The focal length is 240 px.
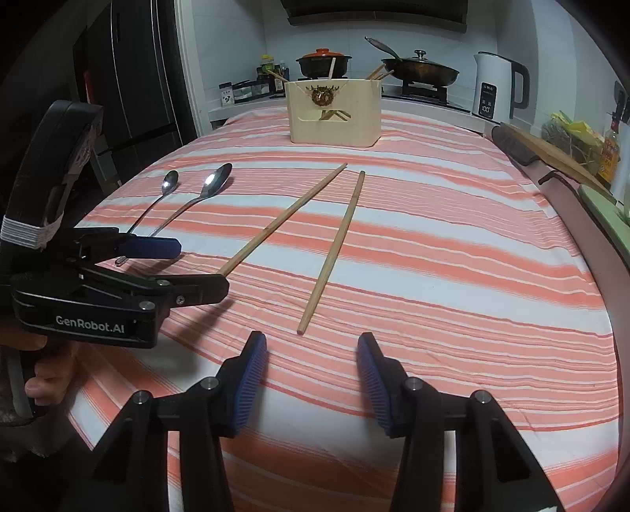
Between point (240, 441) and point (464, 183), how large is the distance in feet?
1.199

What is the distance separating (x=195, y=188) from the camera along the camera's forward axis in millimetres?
315

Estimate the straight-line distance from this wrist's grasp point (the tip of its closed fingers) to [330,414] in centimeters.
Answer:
4.3

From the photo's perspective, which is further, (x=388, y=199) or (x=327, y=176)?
(x=327, y=176)

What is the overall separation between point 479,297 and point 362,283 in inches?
3.59

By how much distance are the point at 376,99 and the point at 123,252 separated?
43.4 centimetres

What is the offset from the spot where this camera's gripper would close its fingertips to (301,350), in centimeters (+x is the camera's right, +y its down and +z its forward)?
(-0.7, 0.8, 0.5)

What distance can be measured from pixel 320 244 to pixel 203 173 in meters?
0.289

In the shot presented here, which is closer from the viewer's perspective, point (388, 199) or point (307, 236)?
point (307, 236)

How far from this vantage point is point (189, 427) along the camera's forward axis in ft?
0.177

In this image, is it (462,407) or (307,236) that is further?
(307,236)

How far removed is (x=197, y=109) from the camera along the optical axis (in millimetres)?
733

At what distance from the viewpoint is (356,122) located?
0.341 m

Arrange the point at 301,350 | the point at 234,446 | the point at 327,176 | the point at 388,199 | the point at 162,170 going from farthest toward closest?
the point at 162,170, the point at 327,176, the point at 388,199, the point at 301,350, the point at 234,446

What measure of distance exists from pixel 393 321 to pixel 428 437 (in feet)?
0.315

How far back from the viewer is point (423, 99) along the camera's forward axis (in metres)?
0.648

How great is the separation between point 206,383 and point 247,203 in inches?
8.77

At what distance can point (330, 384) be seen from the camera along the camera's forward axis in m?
0.118

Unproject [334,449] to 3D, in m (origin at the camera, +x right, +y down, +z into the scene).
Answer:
(0.011, 0.084, 0.092)

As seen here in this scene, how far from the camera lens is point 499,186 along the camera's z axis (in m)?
0.260

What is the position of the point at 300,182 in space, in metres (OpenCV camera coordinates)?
(-0.012, -0.110, 0.283)

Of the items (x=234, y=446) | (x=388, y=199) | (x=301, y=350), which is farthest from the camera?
(x=388, y=199)

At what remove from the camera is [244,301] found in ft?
0.533

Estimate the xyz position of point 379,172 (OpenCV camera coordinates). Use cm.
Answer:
(9.2, -13.3, 29.4)

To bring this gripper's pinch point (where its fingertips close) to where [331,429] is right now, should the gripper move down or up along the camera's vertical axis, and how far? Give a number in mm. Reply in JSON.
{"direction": "down", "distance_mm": 40}

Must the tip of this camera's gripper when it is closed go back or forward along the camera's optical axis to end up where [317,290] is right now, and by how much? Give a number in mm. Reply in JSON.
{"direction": "forward", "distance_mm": 33}

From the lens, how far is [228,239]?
0.215m
